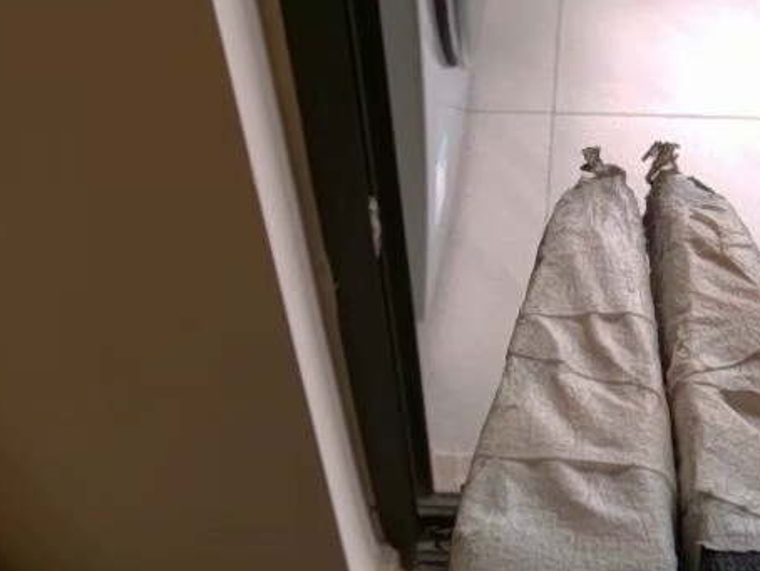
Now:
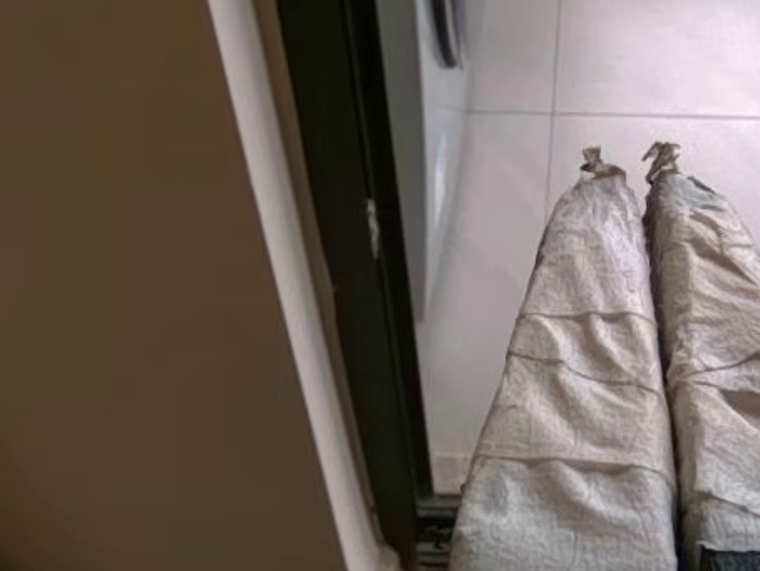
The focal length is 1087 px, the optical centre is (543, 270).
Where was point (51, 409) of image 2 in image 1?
[52, 406]
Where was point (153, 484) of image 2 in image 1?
[154, 482]
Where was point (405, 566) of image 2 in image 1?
[406, 565]
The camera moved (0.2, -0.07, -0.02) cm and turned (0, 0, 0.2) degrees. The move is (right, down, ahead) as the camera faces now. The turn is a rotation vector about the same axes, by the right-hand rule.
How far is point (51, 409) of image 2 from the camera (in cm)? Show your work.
Match in image 1: (52, 406)
Lens distortion: small
With the camera's turn undone = (52, 406) rotated by (0, 0, -0.2) degrees = (52, 408)
Shift in x = 52 - 51 = 1 px, too small to triangulate
Depth ≈ 74.4 cm
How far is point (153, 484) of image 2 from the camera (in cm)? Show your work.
Match in image 1: (154, 482)
Lens distortion: small
With the camera's turn undone = (154, 482) rotated by (0, 0, -0.2) degrees = (155, 483)
Shift in x = 155 - 153 = 2 px, too small to triangulate
Depth ≈ 79.7 cm
